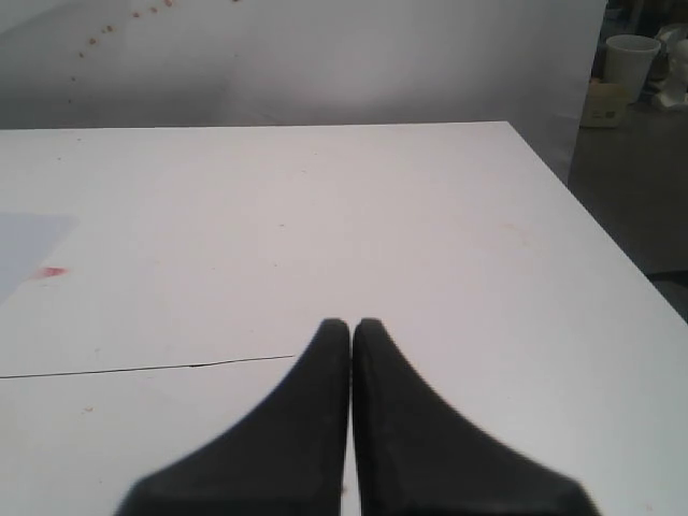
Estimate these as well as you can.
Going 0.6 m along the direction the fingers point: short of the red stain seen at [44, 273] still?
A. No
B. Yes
A
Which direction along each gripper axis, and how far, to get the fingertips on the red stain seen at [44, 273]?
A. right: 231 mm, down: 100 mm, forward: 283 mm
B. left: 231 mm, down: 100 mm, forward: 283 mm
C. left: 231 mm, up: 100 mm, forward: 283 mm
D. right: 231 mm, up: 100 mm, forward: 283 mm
B
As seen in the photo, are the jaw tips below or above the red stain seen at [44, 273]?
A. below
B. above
A
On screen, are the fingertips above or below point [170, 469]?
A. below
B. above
B
